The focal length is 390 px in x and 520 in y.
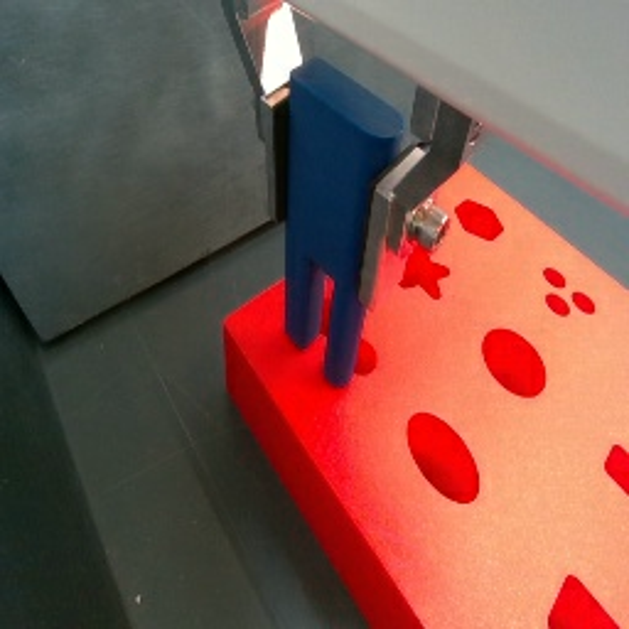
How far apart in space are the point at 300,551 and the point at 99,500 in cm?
10.5

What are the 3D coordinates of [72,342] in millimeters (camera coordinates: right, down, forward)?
(-148, 12, 240)

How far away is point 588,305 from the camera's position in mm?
242

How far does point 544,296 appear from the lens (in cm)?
24.1

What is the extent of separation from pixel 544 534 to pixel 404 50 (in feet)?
0.534

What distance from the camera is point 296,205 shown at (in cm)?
14.3

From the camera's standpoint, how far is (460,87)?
71 mm

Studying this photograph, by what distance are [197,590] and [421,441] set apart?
122 millimetres

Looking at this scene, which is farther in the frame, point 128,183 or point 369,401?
point 128,183

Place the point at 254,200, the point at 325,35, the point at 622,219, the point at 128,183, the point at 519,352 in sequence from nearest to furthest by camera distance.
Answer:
1. the point at 519,352
2. the point at 128,183
3. the point at 254,200
4. the point at 325,35
5. the point at 622,219

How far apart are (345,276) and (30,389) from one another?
0.175 m

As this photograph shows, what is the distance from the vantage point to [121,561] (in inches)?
7.17

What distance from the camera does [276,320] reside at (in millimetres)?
205

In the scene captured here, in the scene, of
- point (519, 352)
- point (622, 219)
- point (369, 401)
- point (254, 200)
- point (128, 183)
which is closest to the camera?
point (369, 401)

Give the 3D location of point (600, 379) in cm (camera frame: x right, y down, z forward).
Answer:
(16.3, 2.6, 21.2)

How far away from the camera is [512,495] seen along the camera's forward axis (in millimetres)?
170

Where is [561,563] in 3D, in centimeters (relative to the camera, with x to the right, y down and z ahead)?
(10.5, 7.7, 15.8)

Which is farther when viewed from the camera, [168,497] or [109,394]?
[109,394]

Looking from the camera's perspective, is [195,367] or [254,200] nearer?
[195,367]

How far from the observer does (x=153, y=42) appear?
25.5 cm

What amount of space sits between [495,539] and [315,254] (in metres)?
0.116

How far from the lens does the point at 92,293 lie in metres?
0.242

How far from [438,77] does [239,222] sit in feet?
0.781
